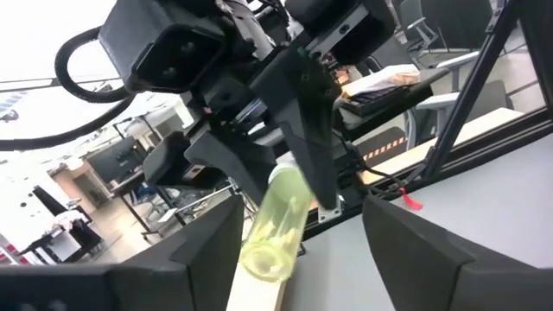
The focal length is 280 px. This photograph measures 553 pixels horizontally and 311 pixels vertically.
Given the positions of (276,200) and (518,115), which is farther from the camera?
(518,115)

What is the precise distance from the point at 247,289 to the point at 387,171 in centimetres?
37.9

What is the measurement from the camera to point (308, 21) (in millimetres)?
133

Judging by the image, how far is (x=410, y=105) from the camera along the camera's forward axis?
2.942 feet

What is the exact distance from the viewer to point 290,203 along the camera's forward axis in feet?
0.439

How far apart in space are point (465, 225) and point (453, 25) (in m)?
3.996

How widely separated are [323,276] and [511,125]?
43.2 cm

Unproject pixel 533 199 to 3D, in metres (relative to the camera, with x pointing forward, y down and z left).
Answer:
(0.360, 0.055, -0.331)

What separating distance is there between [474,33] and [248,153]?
424.3 cm

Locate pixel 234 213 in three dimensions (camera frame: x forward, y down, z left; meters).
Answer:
(0.089, 0.018, 0.014)

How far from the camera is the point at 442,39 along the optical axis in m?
3.564

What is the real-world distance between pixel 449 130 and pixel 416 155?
15.0cm

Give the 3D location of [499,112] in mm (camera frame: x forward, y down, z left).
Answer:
(596, -97, -476)

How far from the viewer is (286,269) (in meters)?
0.108

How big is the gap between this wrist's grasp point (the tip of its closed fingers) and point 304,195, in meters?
0.033

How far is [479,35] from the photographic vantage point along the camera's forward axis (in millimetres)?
3331

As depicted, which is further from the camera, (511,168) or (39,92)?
(39,92)

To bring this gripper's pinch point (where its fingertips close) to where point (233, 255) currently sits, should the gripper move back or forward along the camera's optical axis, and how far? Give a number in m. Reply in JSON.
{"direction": "back", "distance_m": 0.020}

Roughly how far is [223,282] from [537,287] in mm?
69

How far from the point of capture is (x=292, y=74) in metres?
0.142

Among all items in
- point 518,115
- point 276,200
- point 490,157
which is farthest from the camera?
point 518,115

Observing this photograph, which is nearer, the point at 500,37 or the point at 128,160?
the point at 500,37

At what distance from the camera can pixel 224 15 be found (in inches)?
6.11

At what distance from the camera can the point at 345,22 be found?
0.145 m

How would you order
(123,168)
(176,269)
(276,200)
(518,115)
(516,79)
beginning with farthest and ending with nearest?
(123,168), (516,79), (518,115), (276,200), (176,269)

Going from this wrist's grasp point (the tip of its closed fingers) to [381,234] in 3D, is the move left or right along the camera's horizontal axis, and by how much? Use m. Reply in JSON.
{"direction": "right", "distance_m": 0.023}

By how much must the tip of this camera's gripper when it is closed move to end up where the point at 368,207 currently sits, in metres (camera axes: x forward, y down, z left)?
(-0.009, -0.001, -0.022)
